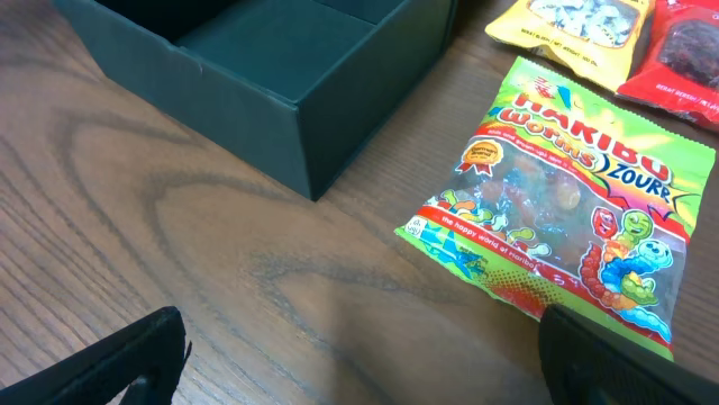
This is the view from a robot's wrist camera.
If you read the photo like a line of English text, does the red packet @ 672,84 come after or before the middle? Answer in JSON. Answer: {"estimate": "after"}
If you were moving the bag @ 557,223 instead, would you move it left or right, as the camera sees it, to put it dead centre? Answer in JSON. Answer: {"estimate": "left"}
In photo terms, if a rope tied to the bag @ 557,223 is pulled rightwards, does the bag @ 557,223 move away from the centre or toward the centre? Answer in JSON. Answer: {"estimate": "away from the centre"}
